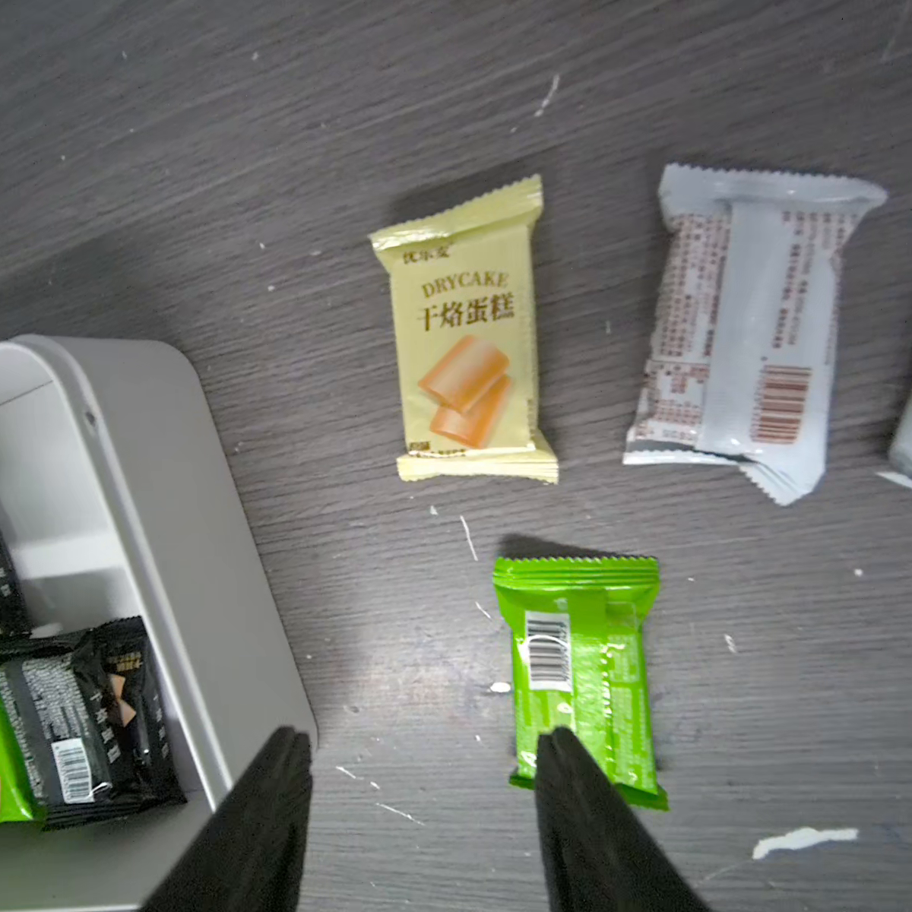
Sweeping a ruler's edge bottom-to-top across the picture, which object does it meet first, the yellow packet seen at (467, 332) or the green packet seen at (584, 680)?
The green packet.
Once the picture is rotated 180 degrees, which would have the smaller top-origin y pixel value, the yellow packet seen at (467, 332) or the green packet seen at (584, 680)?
The green packet.
